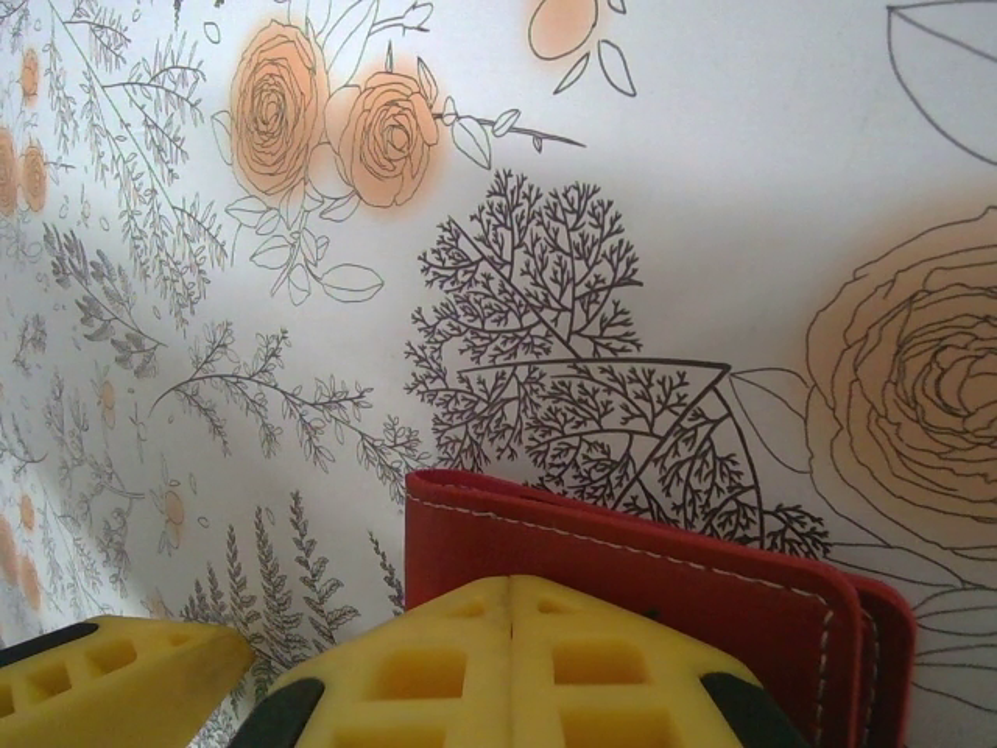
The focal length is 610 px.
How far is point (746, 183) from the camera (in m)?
0.08
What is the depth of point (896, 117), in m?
0.07
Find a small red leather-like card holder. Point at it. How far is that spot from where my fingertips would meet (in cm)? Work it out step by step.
Where the fingertips would meet: at (510, 605), depth ≈ 9.3 cm
Small red leather-like card holder: at (826, 635), depth ≈ 7.4 cm
Ahead = object depth - fingertip depth = 7.4 - 9.3 = -1.9 cm
Right of the fingertips ≈ 3.9 cm
Down from the fingertips ≈ -0.3 cm
Total distance = sqrt(ahead^2 + right^2 + down^2) = sqrt((-1.9)^2 + 3.9^2 + (-0.3)^2) = 4.3 cm
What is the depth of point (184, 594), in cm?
19.8
